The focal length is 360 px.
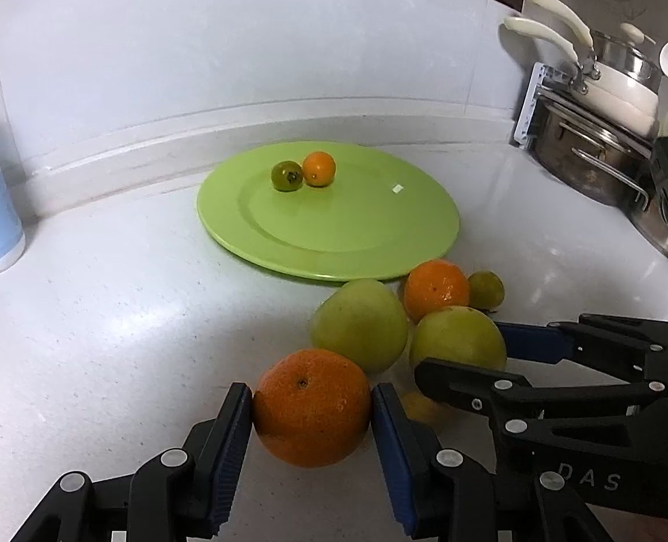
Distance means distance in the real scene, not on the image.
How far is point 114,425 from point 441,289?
0.648 ft

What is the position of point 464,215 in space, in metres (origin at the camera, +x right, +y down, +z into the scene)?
(0.131, -0.057, 0.337)

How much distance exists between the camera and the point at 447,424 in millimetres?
170

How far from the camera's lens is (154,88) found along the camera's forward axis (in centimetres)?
28.4

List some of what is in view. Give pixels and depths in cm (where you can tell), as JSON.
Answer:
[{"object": "green plate", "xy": [373, 240], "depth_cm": 27.5}, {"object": "small dark green fruit", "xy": [287, 175], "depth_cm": 30.2}, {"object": "large orange", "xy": [312, 407], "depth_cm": 10.2}, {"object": "big green fruit", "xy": [456, 346], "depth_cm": 15.5}, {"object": "rack", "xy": [591, 114]}, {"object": "small orange fruit", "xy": [318, 168], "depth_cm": 31.5}]

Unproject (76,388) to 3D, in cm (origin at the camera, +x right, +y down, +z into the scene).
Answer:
(-14.8, 6.5, 15.6)

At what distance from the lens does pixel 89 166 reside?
28.1cm

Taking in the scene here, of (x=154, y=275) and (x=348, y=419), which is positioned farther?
(x=154, y=275)

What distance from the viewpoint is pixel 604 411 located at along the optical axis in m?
0.087

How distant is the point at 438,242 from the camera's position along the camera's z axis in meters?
0.263

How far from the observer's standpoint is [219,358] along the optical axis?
0.616ft

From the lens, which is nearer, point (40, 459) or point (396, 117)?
point (40, 459)

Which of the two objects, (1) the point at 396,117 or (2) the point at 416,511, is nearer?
(2) the point at 416,511

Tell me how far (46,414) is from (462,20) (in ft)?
1.976

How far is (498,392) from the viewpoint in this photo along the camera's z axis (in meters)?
0.111

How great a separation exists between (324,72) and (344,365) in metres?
0.359

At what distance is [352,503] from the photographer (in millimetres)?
135

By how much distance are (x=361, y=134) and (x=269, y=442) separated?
1.302ft
